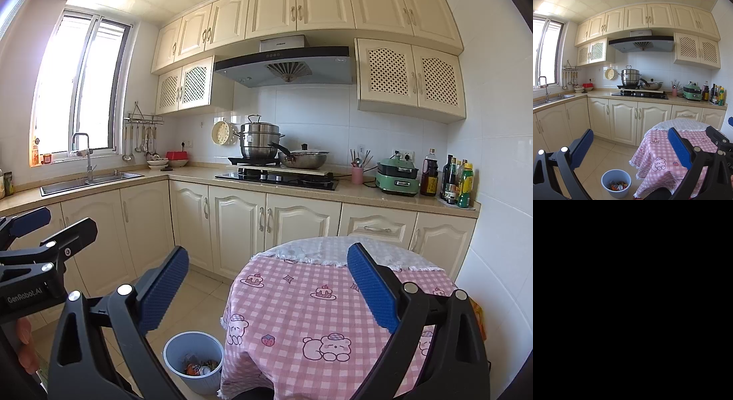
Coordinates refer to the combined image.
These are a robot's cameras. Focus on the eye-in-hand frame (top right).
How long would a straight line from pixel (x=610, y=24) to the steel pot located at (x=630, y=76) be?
100.1 cm.
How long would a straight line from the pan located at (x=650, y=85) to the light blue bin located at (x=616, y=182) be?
121.8 cm.
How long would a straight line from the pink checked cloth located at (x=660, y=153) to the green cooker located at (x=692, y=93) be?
98.2 cm.
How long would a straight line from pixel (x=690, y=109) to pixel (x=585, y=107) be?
145.9 cm.
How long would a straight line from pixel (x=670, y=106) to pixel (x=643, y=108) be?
31.6 cm.
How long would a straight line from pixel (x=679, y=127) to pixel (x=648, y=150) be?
30.6 cm.
